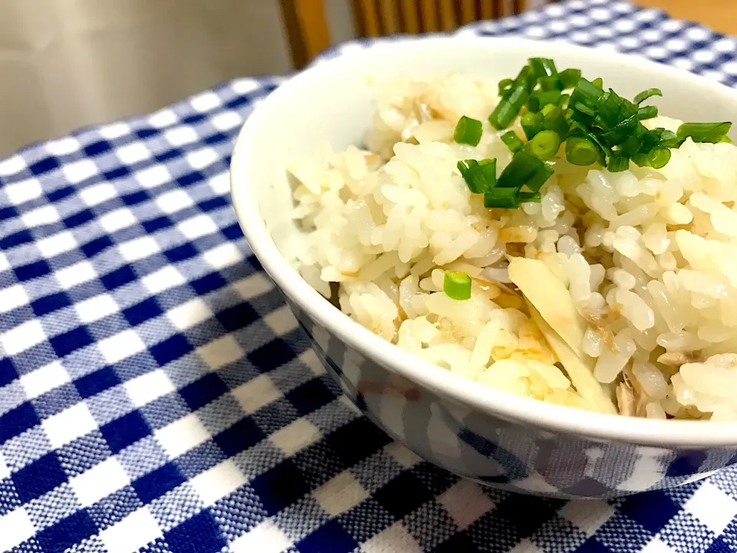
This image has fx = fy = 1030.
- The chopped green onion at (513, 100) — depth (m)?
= 0.199
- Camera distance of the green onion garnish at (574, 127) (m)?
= 0.184
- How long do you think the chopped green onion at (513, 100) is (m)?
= 0.013
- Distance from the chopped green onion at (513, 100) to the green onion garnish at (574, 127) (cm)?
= 1.9
